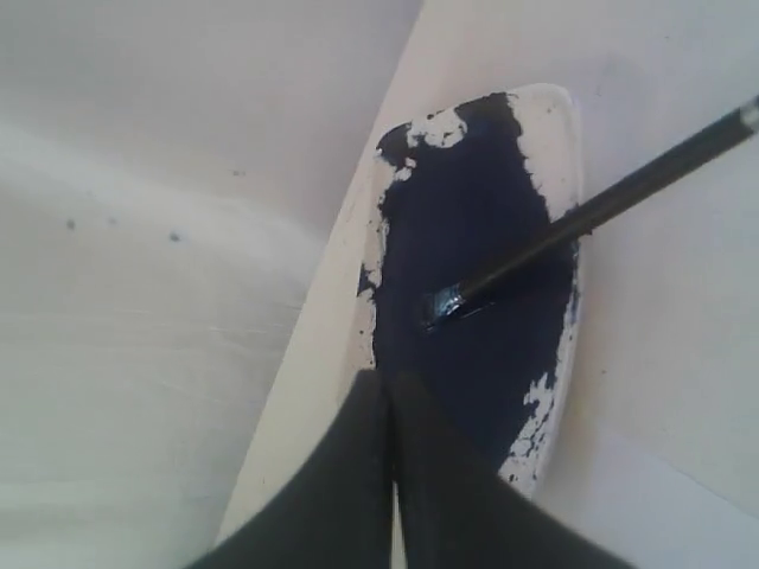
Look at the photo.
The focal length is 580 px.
Between the paint dish located at (x=472, y=177) and the black-handled brush located at (x=737, y=127), the end effector is closest to the black-handled brush.
